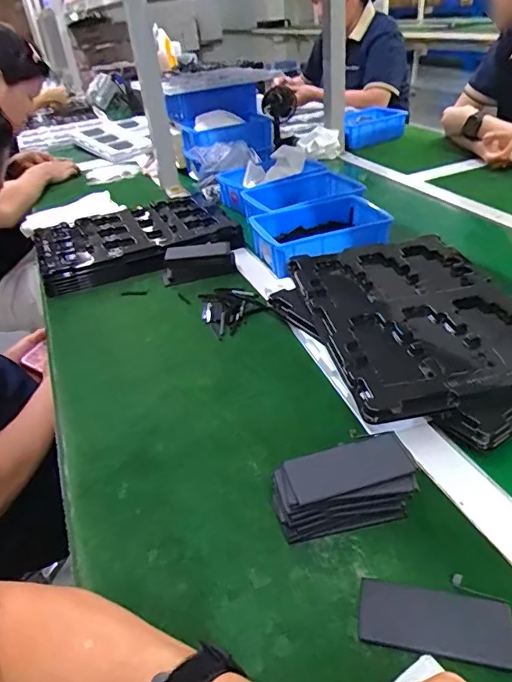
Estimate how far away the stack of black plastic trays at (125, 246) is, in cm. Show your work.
Edge pixels: (40, 274), (239, 225)
Actual size ≈ 36.5 cm
Apparent size = √((239 - 40)² + (274 - 225)²) = 205 px
Focal length ≈ 490 px
Distance from the camera = focal length × actual size / apparent size = 490 × 36.5 / 205 = 87.2 cm
